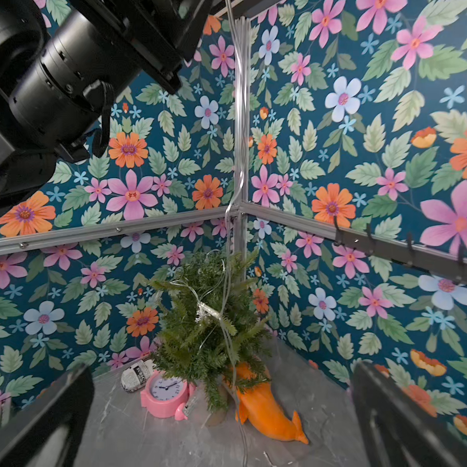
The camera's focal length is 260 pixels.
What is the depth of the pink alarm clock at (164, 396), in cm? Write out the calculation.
Real size ≈ 11.1 cm
Endpoints: (143, 389), (185, 403)
Size in the image = √((185 − 143)² + (403 − 389)²) = 44 px
Depth = focal length × real size ÷ size in the image = 260 × 11.1 ÷ 44 = 65.6 cm
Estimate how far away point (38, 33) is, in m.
0.20
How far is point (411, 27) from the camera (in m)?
0.47
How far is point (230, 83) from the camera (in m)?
0.84
